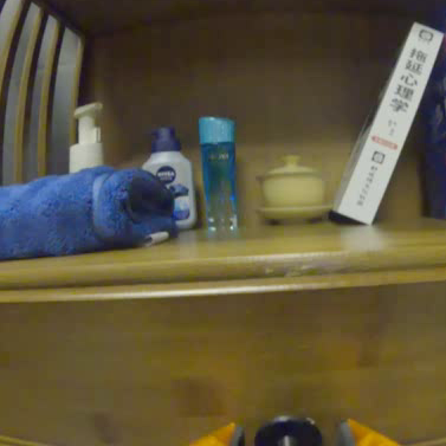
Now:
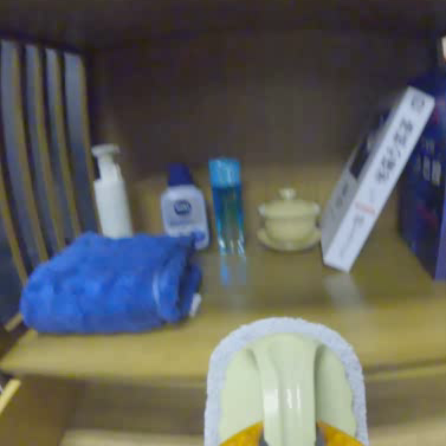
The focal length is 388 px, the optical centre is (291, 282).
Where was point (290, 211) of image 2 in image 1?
[293, 170]
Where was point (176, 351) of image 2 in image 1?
[109, 265]
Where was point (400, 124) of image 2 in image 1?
[410, 54]
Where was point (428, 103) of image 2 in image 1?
[437, 35]
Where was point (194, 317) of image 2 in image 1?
[150, 245]
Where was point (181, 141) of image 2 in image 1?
[175, 121]
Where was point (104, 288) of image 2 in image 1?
[31, 189]
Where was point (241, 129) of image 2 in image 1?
[240, 105]
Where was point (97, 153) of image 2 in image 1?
[79, 113]
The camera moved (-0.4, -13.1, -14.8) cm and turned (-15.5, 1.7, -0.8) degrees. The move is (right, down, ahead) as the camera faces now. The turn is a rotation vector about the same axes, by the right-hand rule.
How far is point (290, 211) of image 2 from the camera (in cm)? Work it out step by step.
In image 1: (293, 170)
Lens distortion: too large to triangulate
Depth ≈ 49.6 cm
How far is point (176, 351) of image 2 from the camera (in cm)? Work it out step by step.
In image 1: (109, 265)
Lens distortion: too large to triangulate
Depth ≈ 31.9 cm
